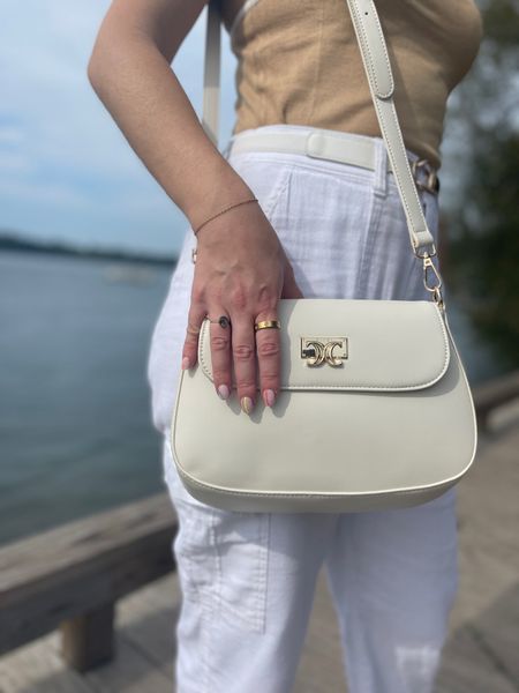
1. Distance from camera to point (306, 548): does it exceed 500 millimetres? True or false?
true
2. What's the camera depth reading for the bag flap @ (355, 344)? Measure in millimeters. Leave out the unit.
872
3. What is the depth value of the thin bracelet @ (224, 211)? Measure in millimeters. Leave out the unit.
833
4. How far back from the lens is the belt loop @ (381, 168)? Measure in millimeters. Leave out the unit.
901
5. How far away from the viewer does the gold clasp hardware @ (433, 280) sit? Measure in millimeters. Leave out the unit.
938
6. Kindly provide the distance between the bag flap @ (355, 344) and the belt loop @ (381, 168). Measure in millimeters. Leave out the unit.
154
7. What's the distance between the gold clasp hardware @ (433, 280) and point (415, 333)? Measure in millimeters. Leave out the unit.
73
